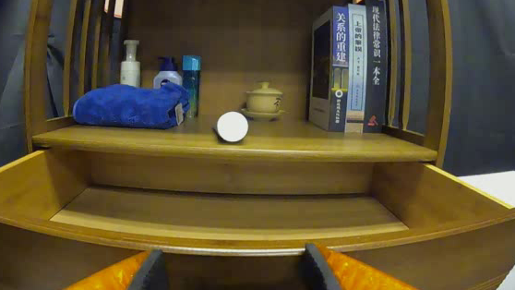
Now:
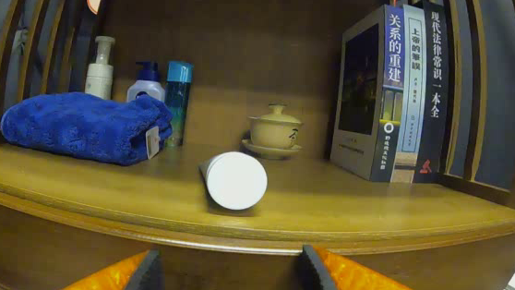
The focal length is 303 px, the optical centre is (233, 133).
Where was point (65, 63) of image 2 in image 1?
[105, 62]
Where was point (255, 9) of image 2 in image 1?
[244, 10]
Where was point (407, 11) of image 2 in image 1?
[351, 9]
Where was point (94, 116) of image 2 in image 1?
[142, 100]
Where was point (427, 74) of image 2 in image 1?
[368, 54]
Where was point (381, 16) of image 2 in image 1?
[331, 14]
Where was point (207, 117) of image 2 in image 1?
[214, 94]
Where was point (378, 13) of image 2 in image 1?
[329, 12]
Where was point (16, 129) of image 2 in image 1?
[88, 113]
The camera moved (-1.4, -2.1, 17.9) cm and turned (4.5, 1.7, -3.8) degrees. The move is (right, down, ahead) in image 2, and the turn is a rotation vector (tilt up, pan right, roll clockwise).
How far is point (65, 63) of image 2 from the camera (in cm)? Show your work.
Same point in image 1: (105, 62)
Lens distortion: too large to triangulate
Estimated depth ≈ 41.6 cm
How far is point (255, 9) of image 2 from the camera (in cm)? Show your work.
Same point in image 1: (244, 10)
Lens distortion: too large to triangulate
Estimated depth ≈ 51.7 cm
